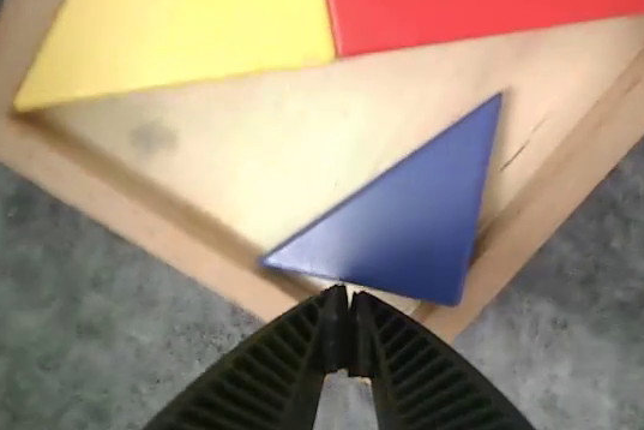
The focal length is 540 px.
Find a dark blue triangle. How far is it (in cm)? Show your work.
Location: (409, 211)
Endpoints: (379, 175), (462, 295)
Size in pixels = sqrt((462 - 379)^2 + (295 - 175)^2) = 146 px
Actual size: about 3.4 cm
Distance from the camera = focal length * actual size / size in pixels = 540 * 3.4 / 146 = 12.6 cm
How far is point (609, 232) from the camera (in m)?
0.13
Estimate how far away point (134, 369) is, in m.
0.14
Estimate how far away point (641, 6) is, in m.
0.11
